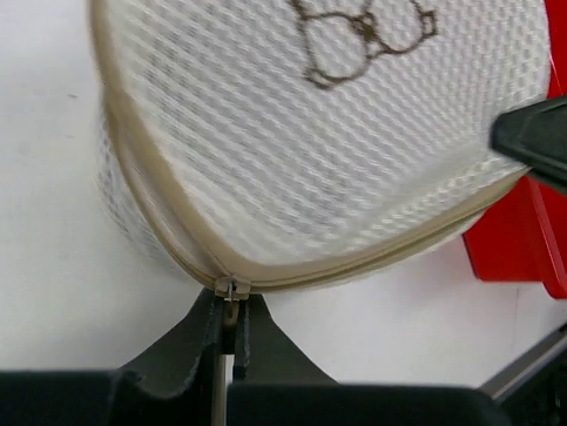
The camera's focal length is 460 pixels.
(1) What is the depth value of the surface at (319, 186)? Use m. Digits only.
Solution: 0.13
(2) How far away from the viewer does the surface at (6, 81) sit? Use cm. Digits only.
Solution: 22
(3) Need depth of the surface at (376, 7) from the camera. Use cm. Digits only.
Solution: 15
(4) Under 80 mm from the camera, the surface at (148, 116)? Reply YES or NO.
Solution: NO
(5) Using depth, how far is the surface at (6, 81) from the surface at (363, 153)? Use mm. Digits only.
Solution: 191
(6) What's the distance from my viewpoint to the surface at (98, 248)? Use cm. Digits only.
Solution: 23
